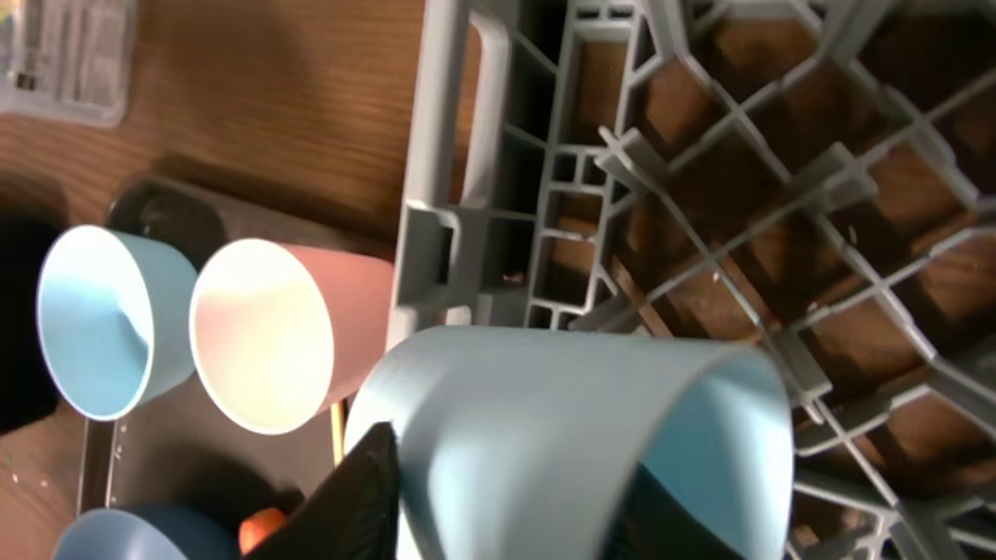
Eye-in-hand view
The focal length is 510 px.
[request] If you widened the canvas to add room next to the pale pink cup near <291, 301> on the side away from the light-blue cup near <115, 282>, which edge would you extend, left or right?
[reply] right
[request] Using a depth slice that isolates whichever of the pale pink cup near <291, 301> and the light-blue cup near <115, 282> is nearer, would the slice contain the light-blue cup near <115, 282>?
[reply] no
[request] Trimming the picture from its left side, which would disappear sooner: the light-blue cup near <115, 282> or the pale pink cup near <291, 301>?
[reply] the light-blue cup
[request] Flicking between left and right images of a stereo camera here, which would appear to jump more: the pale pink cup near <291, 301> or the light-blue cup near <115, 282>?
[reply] the pale pink cup
